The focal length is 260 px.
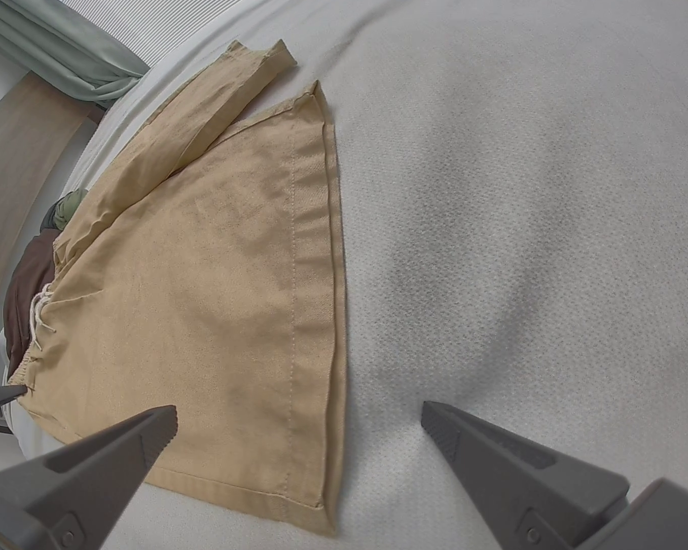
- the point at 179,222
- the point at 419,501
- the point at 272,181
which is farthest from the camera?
the point at 179,222

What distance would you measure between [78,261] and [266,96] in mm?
277

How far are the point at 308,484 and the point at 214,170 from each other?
212 millimetres

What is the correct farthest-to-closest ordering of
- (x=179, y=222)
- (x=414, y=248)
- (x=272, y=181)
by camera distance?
1. (x=179, y=222)
2. (x=272, y=181)
3. (x=414, y=248)

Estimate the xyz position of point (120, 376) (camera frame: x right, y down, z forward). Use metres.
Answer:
(-0.169, 0.080, 0.149)

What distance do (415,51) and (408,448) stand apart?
0.713 ft

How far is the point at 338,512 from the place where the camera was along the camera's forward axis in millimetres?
77

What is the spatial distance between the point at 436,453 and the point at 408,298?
2.14 inches

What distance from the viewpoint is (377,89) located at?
14.3 centimetres

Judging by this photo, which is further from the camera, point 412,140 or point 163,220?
point 163,220

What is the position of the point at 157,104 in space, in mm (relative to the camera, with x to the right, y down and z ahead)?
(-342, -335, 368)

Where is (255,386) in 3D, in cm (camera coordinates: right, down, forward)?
(-3.8, 5.0, 10.8)

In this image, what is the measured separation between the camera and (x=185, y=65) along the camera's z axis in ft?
1.32

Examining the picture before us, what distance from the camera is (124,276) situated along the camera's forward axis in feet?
0.63

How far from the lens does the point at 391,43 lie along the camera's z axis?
0.515 feet

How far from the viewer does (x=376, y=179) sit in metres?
0.12

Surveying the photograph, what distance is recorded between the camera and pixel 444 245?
0.325 ft

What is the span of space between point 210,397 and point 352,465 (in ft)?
0.26

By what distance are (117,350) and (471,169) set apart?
0.27 metres

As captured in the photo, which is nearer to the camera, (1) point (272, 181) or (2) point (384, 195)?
(2) point (384, 195)

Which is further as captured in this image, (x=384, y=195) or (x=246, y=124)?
(x=246, y=124)

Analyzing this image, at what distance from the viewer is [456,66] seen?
127 mm

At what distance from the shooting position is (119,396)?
0.463 feet
